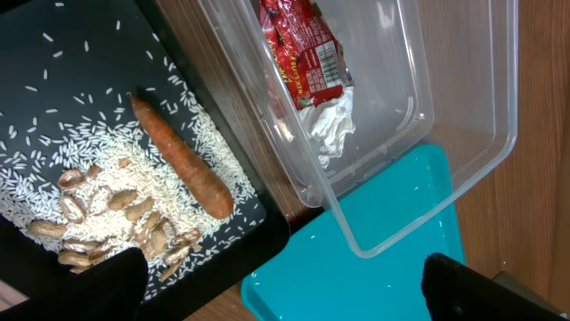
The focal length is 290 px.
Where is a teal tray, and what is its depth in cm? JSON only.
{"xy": [317, 283], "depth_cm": 37.5}
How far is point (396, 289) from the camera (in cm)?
45.4
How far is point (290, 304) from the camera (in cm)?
36.8
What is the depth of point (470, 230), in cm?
48.5
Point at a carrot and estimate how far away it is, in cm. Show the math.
Pixel: (205, 184)
Opposite edges: (130, 95), (229, 215)
Apparent size = √((229 − 130)² + (215 − 95)²) = 156 px
True size ≈ 12.5 cm
Depth = focal length × true size ÷ apparent size = 290 × 12.5 ÷ 156 = 23.2 cm
